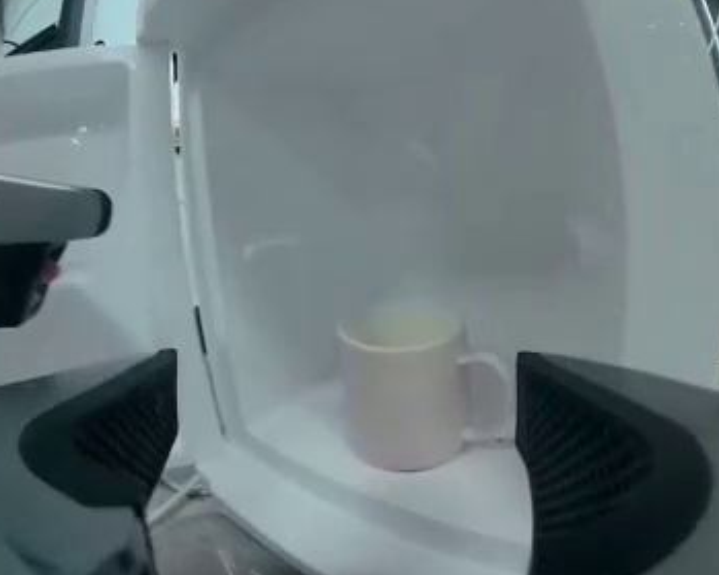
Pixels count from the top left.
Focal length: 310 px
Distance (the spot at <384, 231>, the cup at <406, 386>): 7 in
